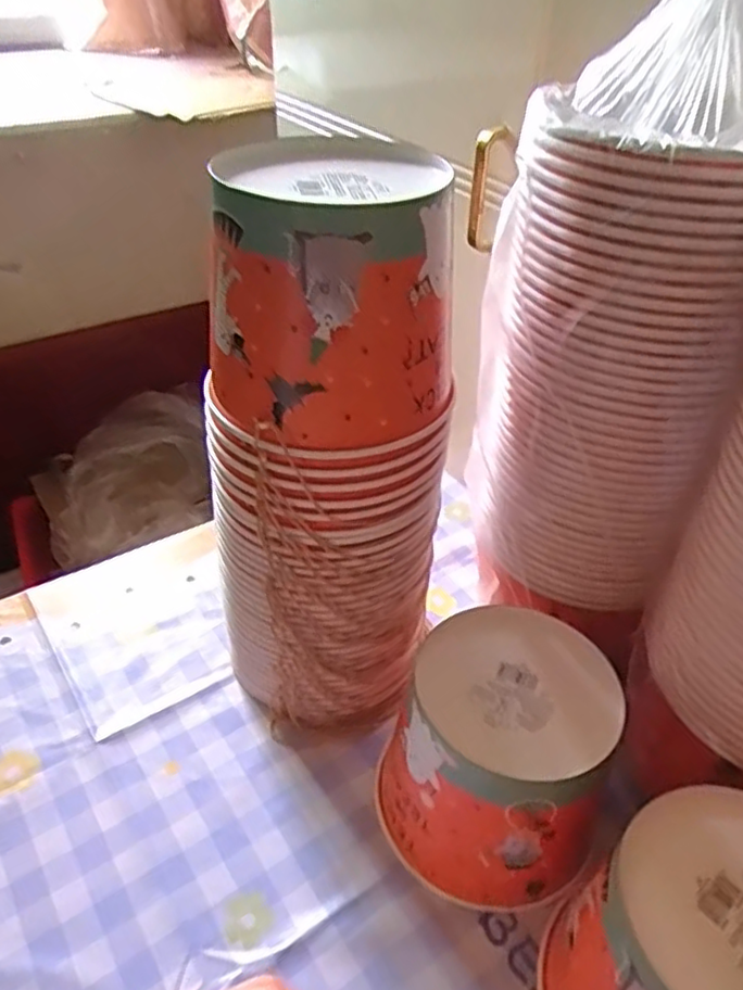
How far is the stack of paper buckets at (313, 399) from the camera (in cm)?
49.0
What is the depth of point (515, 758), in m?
0.411
